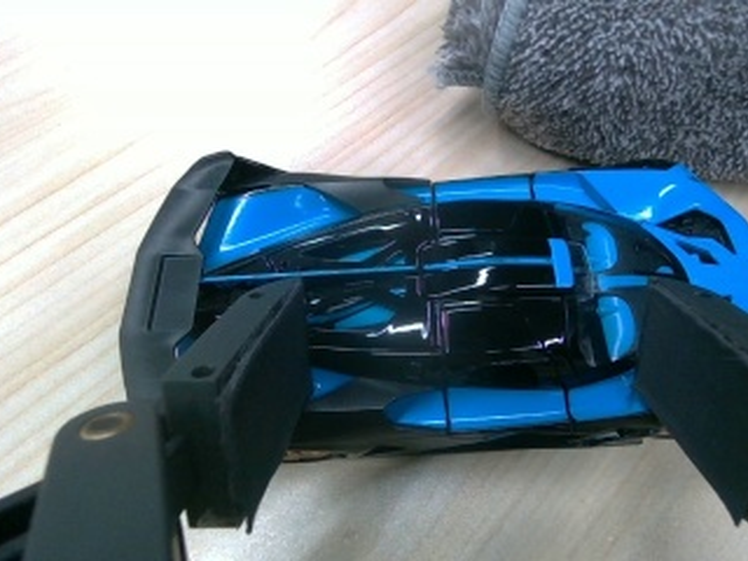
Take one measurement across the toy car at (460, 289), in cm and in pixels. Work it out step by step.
Actual size ≈ 6.3 cm
Edge pixels: (458, 450), (463, 181)
Apparent size = √((463 − 458)² + (450 − 181)²) = 269 px
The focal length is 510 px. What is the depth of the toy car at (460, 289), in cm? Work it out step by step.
Depth = focal length × actual size / apparent size = 510 × 6.3 / 269 = 11.9 cm
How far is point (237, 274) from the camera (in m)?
0.097
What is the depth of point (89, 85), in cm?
18.0
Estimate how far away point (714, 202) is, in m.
0.121
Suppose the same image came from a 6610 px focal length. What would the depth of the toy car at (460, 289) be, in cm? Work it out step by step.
Depth = focal length × actual size / apparent size = 6610 × 6.3 / 269 = 154.8 cm
